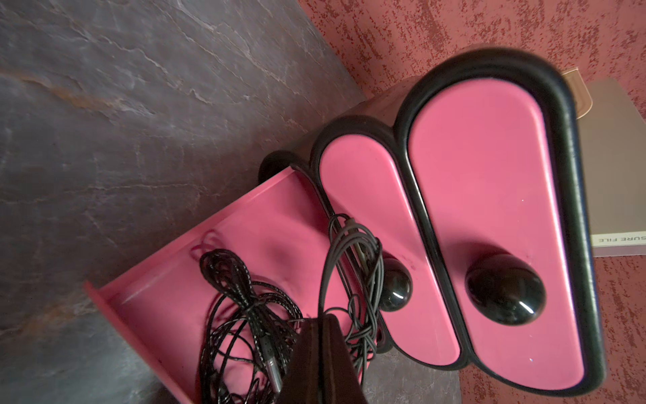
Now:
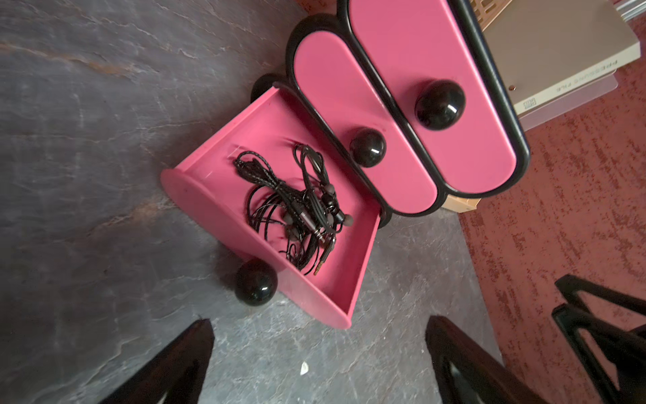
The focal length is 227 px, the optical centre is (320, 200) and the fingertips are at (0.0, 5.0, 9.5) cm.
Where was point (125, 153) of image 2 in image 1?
[54, 223]
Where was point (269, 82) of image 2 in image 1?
[286, 161]
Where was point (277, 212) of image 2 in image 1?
[247, 331]
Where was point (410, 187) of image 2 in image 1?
[427, 336]
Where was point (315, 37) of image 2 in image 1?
[356, 140]
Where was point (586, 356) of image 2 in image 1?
out of view
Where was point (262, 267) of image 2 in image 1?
out of view
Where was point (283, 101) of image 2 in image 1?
[297, 184]
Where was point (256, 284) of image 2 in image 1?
out of view
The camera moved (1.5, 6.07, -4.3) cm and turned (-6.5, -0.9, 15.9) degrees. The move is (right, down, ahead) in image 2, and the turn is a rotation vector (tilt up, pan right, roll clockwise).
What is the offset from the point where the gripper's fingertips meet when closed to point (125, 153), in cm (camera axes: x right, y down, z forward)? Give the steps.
Match in image 1: (54, 223)
Lens distortion: small
Without the rotation = (54, 223) rotated by (6.5, 0.9, -15.9) degrees = (80, 266)
Parallax in y = 266 - 153 = 113 px
Pixels from centre = 266 - 200 = 66 px
Depth = (focal length * move down - pixels from centre * move ahead) / parallax = (227 * 6.07 - 66 * (-4.3)) / 113 = (1377.89 - (-283.8)) / 113 = 1661.69 / 113 = 14.7 cm
Right of the camera ~ -12.6 cm
Down from the camera ~ -2.8 cm
From the fingertips = (right, down, depth) - fingertips = (-12.6, -2.8, 14.7) - (0.0, 5.0, 9.5) = (-12.6, -7.8, 5.2) cm
Would the fingertips close on that exact spot? no
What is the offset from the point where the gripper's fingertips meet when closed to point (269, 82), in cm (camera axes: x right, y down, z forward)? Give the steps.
Match in image 1: (286, 161)
Lens distortion: small, but non-square pixels can throw off triangulation
Estimated depth ~ 20.2 cm
Right of the camera ~ -4.5 cm
Down from the camera ~ -9.8 cm
From the fingertips = (right, down, depth) - fingertips = (-4.5, -9.8, 20.2) - (0.0, 5.0, 9.5) = (-4.5, -14.8, 10.7) cm
Would the fingertips close on that exact spot? no
